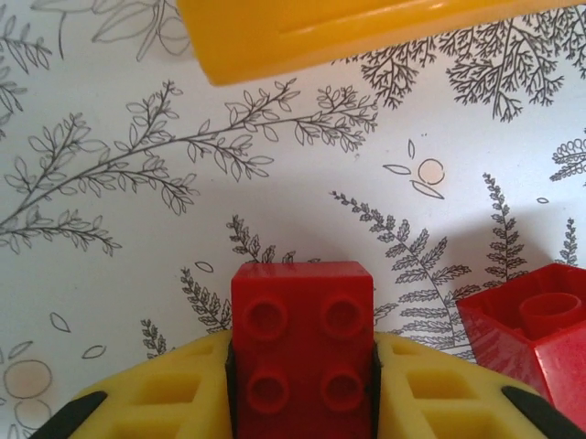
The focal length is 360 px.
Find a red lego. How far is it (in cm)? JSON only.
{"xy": [304, 329], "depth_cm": 8.1}
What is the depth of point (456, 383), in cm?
6.7
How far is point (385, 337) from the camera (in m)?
0.085
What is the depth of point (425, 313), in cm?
10.1
